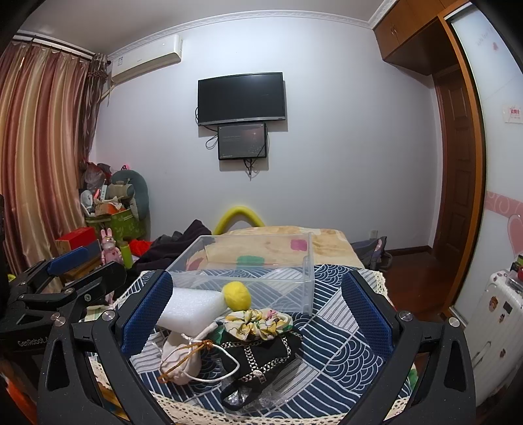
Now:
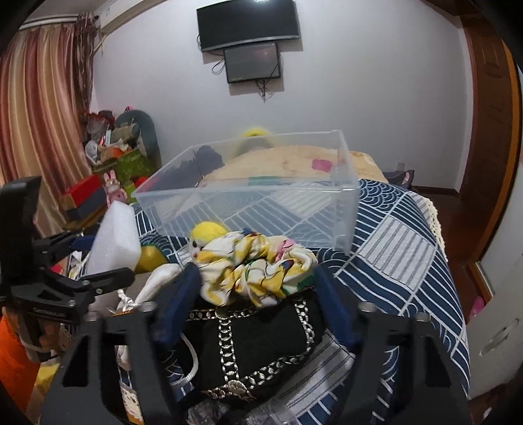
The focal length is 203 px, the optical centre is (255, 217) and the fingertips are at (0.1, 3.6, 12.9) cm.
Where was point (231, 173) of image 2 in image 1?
[222, 251]
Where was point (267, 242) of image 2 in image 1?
[259, 312]
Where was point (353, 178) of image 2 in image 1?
[312, 272]
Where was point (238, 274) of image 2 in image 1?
[251, 326]
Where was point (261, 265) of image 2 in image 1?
[263, 321]
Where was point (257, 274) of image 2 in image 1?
[263, 325]
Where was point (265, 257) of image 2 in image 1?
[261, 318]
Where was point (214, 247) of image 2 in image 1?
[236, 314]
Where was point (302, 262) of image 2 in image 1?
[283, 319]
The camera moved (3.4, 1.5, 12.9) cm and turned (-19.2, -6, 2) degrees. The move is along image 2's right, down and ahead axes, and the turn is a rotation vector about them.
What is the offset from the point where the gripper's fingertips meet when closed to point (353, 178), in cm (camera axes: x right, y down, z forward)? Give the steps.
Same point in image 1: (312, 272)
Lens distortion: too large to triangulate
Depth by eye: about 14.3 cm
Right of the camera: about 7.6 cm
Down from the camera: about -3.1 cm
From the fingertips = (right, down, depth) - fingertips = (7.6, -3.1, 14.3) - (0.1, 3.6, 12.9) = (7.5, -6.7, 1.4) cm
Between the fingers? no
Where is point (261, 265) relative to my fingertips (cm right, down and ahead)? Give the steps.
Same point in image 1: (263, 321)
Lens distortion: too large to triangulate
Depth by eye: about 11.4 cm
Right of the camera = (x - centre x) * depth / focal length = (261 - 255) * 11.4 / 203 = 0.3 cm
Down from the camera = (y - centre y) * depth / focal length = (265 - 217) * 11.4 / 203 = 2.7 cm
From the fingertips = (right, down, depth) - fingertips = (0.3, 2.7, 11.4) - (0.1, 3.6, 12.9) = (0.2, -0.9, -1.5) cm
Between the fingers? maybe
